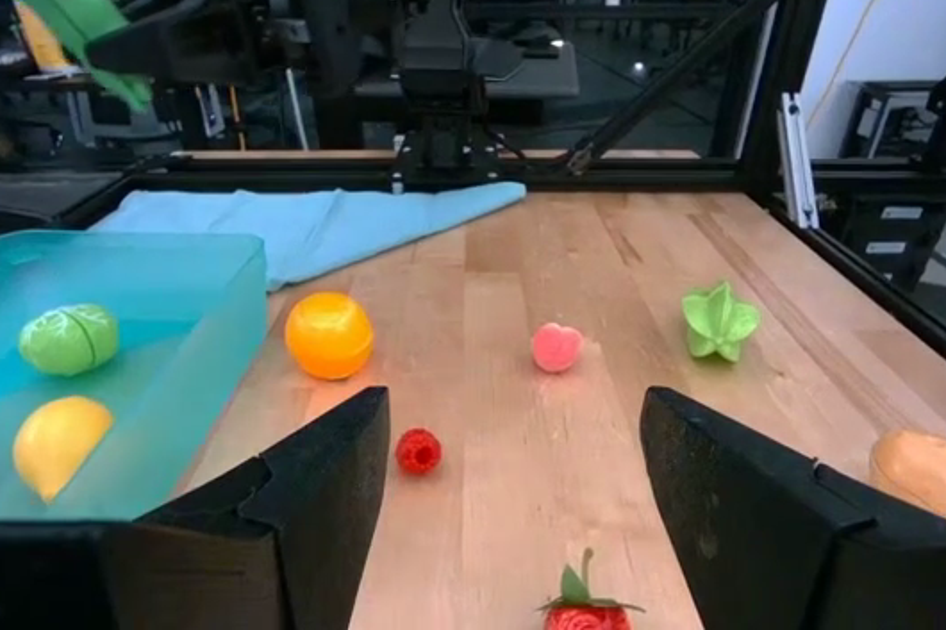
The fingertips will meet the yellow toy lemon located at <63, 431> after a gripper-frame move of 202 mm left, 89 mm down and 138 mm forward.
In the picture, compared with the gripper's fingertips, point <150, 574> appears lower.
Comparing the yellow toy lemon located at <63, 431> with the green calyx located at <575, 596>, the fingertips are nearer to the green calyx.
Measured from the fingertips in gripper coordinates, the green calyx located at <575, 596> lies 30 mm right, 119 mm down and 71 mm forward.
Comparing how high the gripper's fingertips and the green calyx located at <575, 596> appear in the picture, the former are higher.
